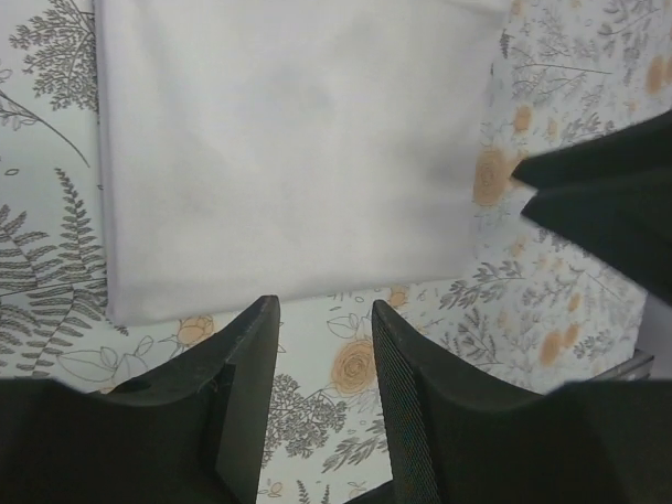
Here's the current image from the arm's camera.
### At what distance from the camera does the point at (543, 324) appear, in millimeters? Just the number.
426

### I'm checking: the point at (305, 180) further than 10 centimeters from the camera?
yes

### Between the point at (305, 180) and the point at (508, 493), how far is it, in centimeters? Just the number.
20.4

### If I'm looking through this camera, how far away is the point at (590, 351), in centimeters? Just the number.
50.8

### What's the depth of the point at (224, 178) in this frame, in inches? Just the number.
8.2

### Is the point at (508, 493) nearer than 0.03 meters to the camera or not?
no

